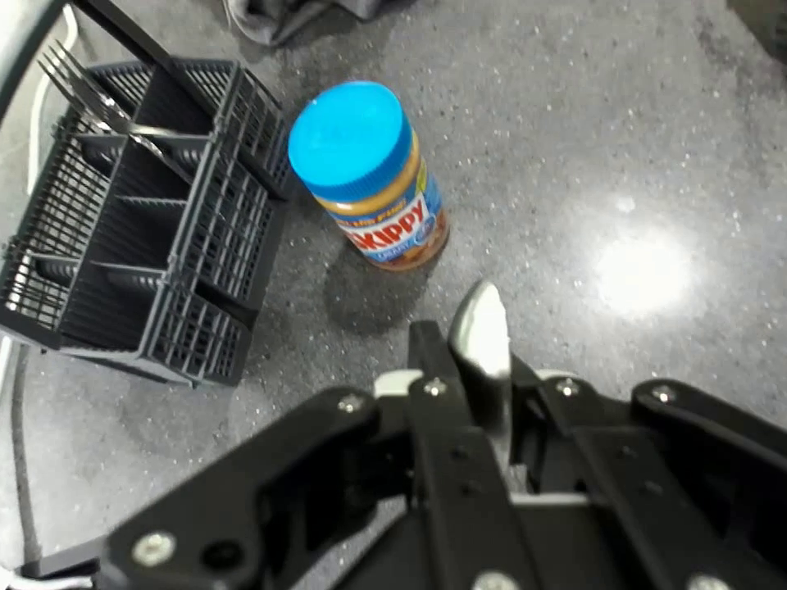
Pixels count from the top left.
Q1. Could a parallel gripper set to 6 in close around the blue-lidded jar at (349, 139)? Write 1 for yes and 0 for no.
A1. 1

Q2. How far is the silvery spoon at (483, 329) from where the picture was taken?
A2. 15.5 cm

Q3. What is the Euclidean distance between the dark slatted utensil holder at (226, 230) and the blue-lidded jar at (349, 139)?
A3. 12.8 cm

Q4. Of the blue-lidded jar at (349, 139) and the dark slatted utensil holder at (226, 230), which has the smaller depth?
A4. the blue-lidded jar

